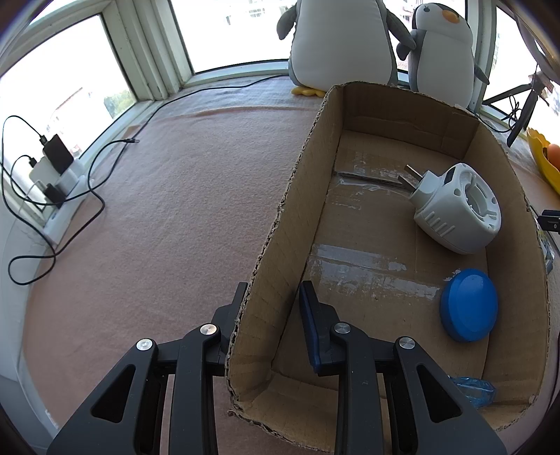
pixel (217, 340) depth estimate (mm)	73
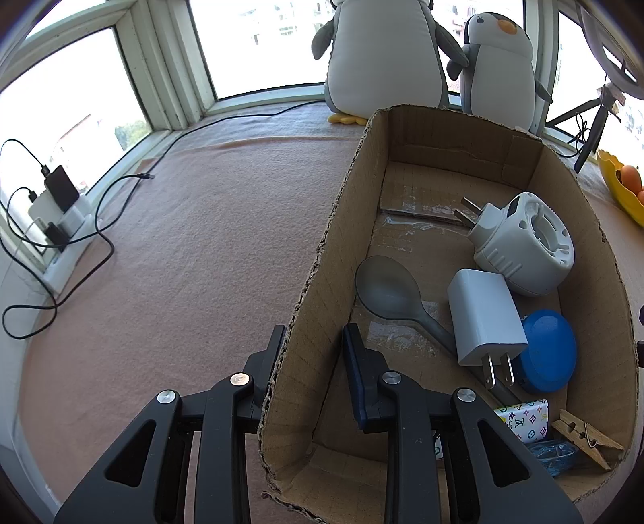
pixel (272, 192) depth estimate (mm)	220
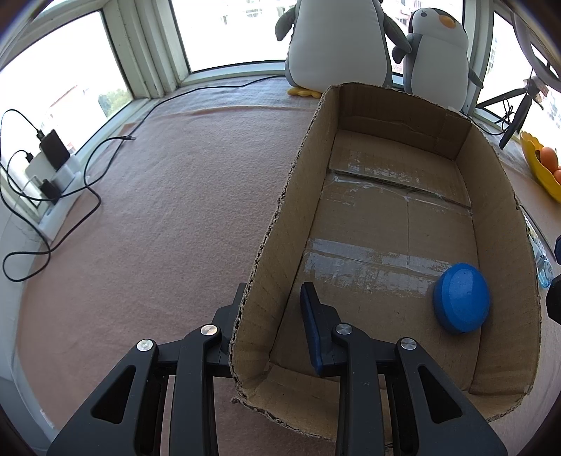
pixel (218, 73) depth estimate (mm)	389
